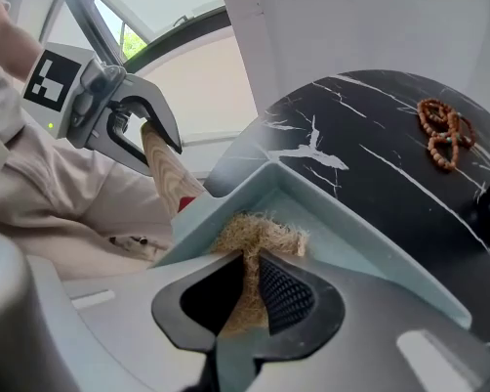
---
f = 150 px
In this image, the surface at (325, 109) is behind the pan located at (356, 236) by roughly 8.7 centimeters.
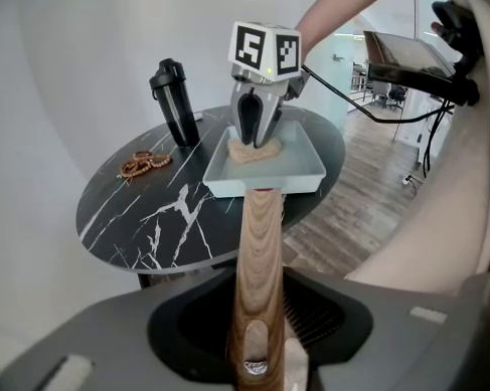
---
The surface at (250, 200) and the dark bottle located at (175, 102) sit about 33.6 centimeters from each other.
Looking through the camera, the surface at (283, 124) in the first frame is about 18.3 centimeters away.
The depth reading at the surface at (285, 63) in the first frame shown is 36.6 centimeters.
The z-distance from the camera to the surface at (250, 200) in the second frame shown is 13.0 centimeters.
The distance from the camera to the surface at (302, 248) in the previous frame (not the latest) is 11.6 centimeters.
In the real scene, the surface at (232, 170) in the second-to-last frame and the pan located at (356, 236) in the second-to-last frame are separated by 13.9 centimeters, point to point.
